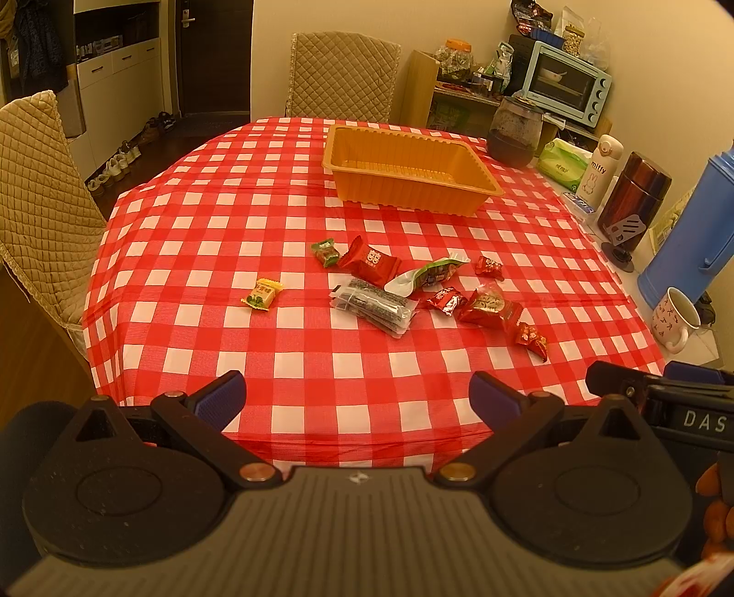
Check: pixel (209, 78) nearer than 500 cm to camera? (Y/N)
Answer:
Y
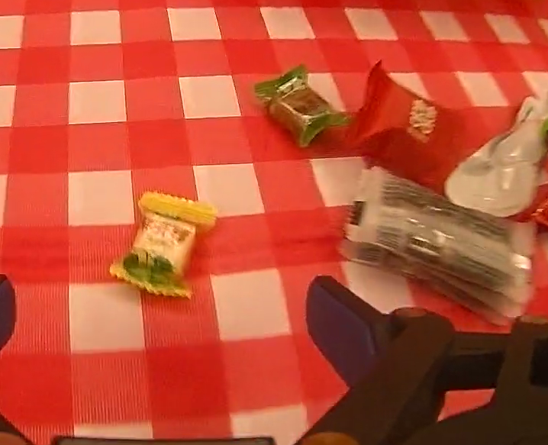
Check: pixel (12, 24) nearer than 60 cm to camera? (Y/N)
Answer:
Y
